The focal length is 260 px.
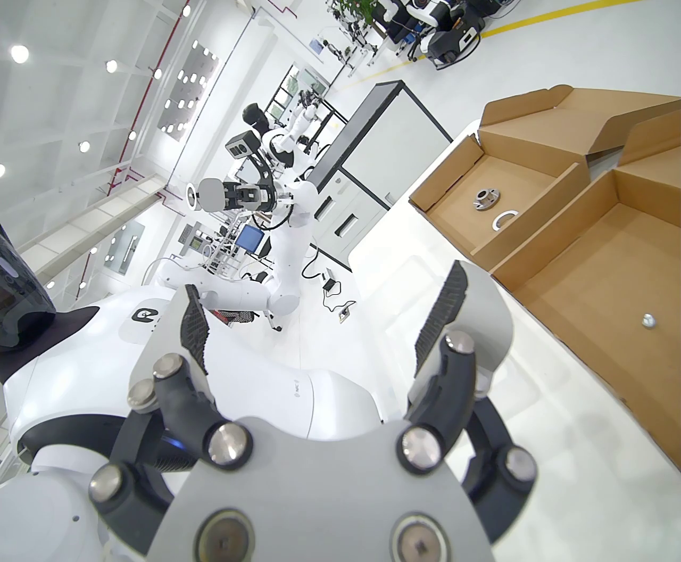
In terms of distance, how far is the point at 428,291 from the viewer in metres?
0.568

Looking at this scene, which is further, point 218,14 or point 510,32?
point 218,14

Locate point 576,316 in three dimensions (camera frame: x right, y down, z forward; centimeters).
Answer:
(34.4, 5.9, 32.6)

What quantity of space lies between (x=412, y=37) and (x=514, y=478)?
4.187 meters

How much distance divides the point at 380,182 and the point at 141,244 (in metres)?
6.521

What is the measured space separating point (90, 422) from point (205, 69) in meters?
6.779

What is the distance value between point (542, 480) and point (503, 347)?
0.360 metres

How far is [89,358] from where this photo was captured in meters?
0.323

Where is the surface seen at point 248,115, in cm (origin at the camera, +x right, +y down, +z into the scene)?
(-59.1, -119.0, 190.2)

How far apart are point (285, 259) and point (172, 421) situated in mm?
634

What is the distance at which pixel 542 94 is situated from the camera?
56.9 centimetres

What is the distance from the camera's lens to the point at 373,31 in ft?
12.604

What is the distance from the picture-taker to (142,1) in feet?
12.902

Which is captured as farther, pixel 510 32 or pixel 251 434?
pixel 510 32

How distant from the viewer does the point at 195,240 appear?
230.03 inches

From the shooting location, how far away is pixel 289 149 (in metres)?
1.901

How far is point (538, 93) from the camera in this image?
568 millimetres

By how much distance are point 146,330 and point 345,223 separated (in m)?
0.907

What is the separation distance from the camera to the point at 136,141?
18.103 ft

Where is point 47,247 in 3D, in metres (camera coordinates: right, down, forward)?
(-4.719, -0.439, 4.115)

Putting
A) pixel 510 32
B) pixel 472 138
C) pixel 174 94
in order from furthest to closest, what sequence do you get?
pixel 174 94 > pixel 510 32 > pixel 472 138

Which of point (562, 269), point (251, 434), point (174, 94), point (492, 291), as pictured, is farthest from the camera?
point (174, 94)

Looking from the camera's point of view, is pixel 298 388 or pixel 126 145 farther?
pixel 126 145
